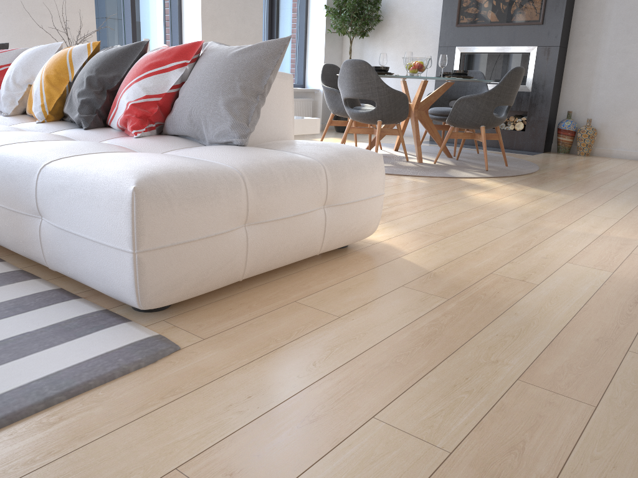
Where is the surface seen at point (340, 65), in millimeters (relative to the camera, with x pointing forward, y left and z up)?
(8422, -328, 2654)

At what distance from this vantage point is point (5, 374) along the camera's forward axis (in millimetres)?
1252

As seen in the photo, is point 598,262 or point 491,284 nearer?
point 491,284

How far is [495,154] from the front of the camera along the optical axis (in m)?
6.16

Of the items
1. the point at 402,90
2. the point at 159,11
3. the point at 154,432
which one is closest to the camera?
the point at 154,432

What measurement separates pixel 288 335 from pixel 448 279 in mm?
777

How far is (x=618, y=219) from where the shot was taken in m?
3.19

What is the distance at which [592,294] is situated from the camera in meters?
1.97

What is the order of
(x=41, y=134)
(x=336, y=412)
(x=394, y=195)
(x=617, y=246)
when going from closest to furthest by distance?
(x=336, y=412), (x=41, y=134), (x=617, y=246), (x=394, y=195)

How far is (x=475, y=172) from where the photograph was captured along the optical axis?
4720 mm

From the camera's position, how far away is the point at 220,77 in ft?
7.00

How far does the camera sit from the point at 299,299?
1.80m

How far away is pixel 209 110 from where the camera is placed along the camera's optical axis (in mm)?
2132

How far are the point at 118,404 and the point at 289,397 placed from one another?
1.20 feet

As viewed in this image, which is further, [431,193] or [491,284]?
[431,193]

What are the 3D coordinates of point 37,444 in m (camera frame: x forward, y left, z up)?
(1.04, 0.53, -0.39)

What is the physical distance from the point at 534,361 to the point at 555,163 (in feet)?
15.4

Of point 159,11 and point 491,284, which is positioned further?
point 159,11

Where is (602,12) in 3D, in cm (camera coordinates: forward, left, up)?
(619, -318, 254)

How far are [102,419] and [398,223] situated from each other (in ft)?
6.48

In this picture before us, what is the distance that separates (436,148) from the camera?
646 centimetres

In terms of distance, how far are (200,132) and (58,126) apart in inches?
34.2

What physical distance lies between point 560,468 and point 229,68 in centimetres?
174
